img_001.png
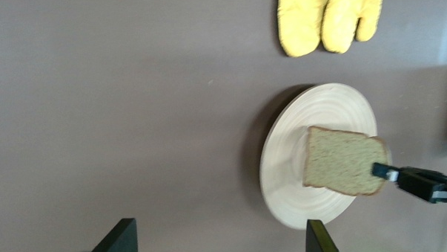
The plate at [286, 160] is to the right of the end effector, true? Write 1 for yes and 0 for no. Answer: 1
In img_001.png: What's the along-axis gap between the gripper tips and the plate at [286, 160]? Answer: approximately 391mm
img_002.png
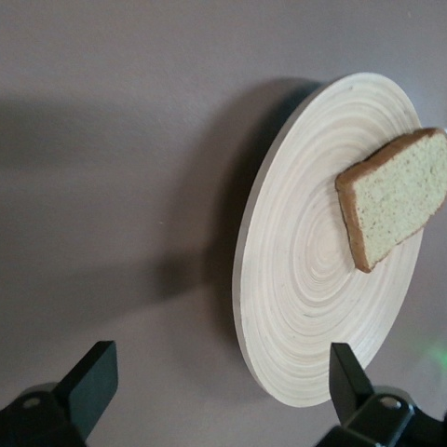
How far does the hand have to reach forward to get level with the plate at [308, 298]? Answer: approximately 177mm
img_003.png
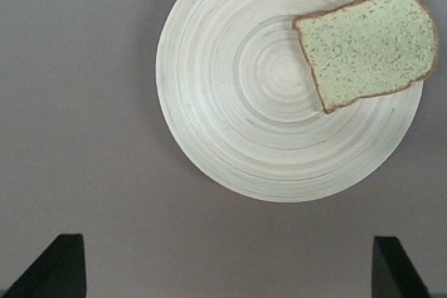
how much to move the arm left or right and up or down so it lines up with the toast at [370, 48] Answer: 132mm to the right and 65mm up
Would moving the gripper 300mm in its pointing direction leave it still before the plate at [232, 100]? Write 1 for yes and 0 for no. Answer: 1
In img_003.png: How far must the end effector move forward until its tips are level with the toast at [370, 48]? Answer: approximately 381mm
